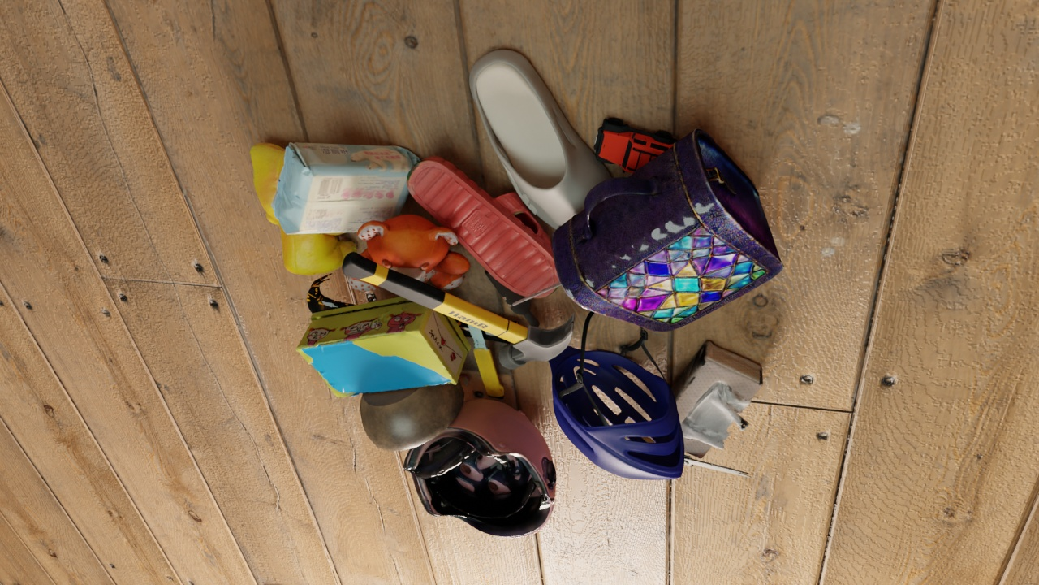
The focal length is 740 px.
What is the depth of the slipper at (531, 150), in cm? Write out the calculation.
Edges: (475, 62), (582, 209)
Real size parallel to the image plane ≈ 21.9 cm
Size in pixels = √((582 − 475)² + (209 − 62)²) = 182 px
Depth = focal length × real size / size in pixels = 740 × 21.9 / 182 = 89.0 cm
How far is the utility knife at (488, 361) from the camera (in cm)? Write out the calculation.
Edges: (472, 325), (497, 398)
Real size parallel to the image plane ≈ 11.5 cm
Size in pixels = √((497 − 472)² + (398 − 325)²) = 77 px
Depth = focal length × real size / size in pixels = 740 × 11.5 / 77 = 110.5 cm
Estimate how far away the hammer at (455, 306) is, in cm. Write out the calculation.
Edges: (342, 271), (571, 340)
Real size parallel to the image plane ≈ 30.7 cm
Size in pixels = √((571 − 342)² + (340 − 271)²) = 239 px
Depth = focal length × real size / size in pixels = 740 × 30.7 / 239 = 95.1 cm
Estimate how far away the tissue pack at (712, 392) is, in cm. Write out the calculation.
Edges: (734, 352), (688, 454)
Real size parallel to the image plane ≈ 15.9 cm
Size in pixels = √((734 − 688)² + (454 − 352)²) = 112 px
Depth = focal length × real size / size in pixels = 740 × 15.9 / 112 = 105.1 cm
